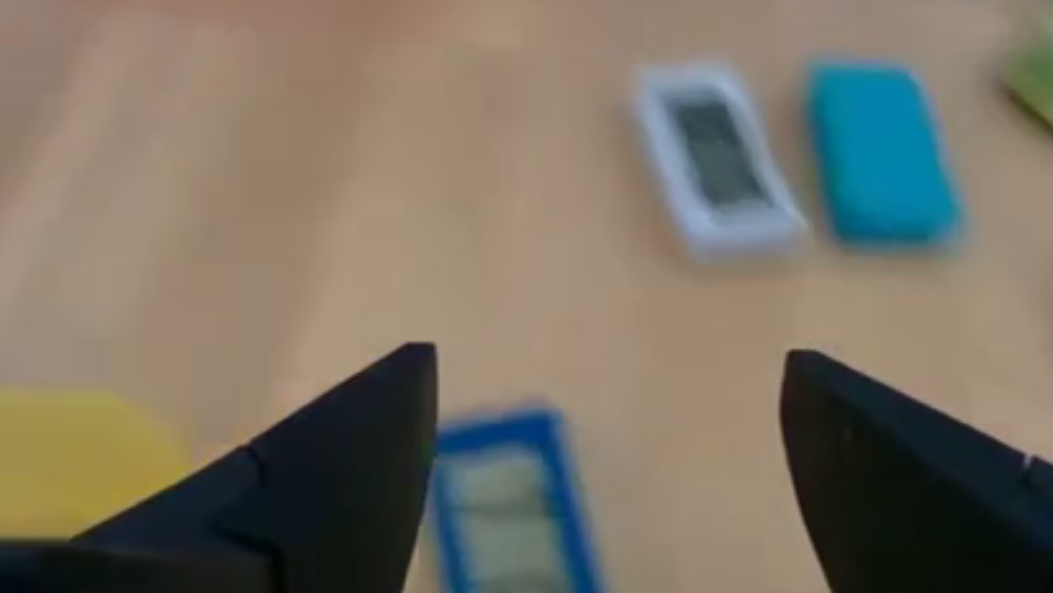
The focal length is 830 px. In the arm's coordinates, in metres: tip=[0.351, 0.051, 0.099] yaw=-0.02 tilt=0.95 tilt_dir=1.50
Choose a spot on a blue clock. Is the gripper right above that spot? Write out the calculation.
Blue clock: at (517, 560)
Going straight down, the gripper lands at: (547, 559)
Offset right in the picture ≈ -0.006 m
Offset up in the picture ≈ 0.000 m
Picture right, in the arm's axes = (cos(yaw), sin(yaw)) = (cos(-0.02), sin(-0.02)) = (1.000, -0.020)
Picture up, in the arm's axes = (-sin(yaw), cos(yaw)) = (0.020, 1.000)
Move = offset right · picture right + offset up · picture up = -0.006 · (1.000, -0.020) + 0.000 · (0.020, 1.000) = (-0.006, 0.000) m
Target = tip + move = (0.351, 0.051) + (-0.006, 0.000) = (0.345, 0.051) m
Length of the move = √((-0.006)² + 0.000²) = 0.006 m
Lined up (within 0.02 m)? 0.006 < 0.02, so yes
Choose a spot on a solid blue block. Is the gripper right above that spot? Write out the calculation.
Solid blue block: at (889, 188)
Going straight down, the gripper lands at: (547, 559)
Offset right in the picture ≈ 0.103 m
Offset up in the picture ≈ 0.104 m
Picture right, in the arm's axes = (cos(yaw), sin(yaw)) = (cos(-0.02), sin(-0.02)) = (1.000, -0.020)
Picture up, in the arm's axes = (-sin(yaw), cos(yaw)) = (0.020, 1.000)
Move = offset right · picture right + offset up · picture up = 0.103 · (1.000, -0.020) + 0.104 · (0.020, 1.000) = (0.105, 0.102) m
Target = tip + move = (0.351, 0.051) + (0.105, 0.102) = (0.456, 0.153) m
Length of the move = √(0.105² + 0.102²) = 0.146 m
Lined up (within 0.02 m)? 0.146 ≥ 0.02, so no
